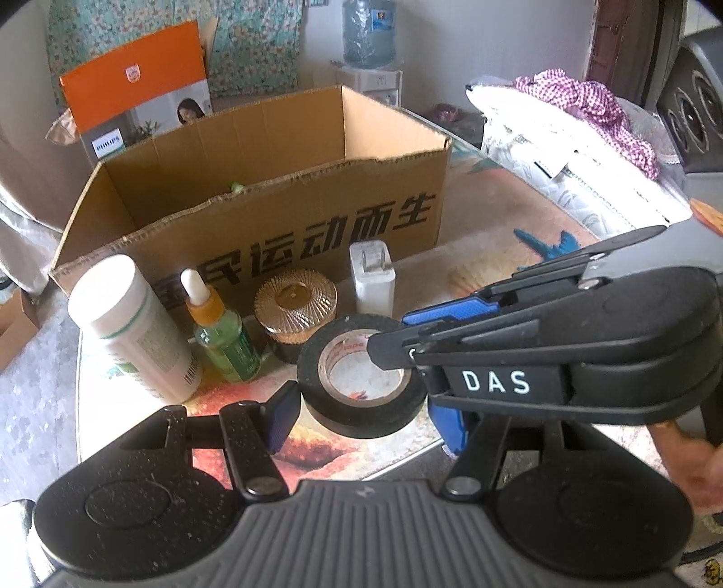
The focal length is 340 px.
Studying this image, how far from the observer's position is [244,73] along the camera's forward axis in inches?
51.22

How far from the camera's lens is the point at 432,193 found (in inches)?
10.57

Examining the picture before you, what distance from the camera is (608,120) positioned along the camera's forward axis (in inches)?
17.93

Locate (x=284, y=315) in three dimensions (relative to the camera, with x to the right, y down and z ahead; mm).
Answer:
(-53, 4, 221)

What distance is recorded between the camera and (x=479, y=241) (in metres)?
0.34

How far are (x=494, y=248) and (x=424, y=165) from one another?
0.14 metres

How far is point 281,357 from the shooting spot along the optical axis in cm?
24.5

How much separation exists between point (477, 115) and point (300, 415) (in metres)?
2.35

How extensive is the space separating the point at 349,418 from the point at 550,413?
3.66 inches

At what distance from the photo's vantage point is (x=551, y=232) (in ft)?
1.16

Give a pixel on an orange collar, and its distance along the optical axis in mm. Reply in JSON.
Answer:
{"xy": [206, 310], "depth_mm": 181}

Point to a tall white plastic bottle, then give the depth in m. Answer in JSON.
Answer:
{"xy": [135, 326], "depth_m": 0.163}

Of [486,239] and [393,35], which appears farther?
[393,35]

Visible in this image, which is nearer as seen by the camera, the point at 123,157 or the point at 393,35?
the point at 123,157

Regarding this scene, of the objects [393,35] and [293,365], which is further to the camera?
[393,35]

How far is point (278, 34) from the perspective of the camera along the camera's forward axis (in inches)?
47.69

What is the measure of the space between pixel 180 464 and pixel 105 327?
5.35 inches

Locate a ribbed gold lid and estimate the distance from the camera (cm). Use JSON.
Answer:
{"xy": [296, 300], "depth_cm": 22.8}

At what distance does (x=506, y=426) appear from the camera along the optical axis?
0.273 feet

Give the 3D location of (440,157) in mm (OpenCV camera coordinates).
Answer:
(60, -119, 241)
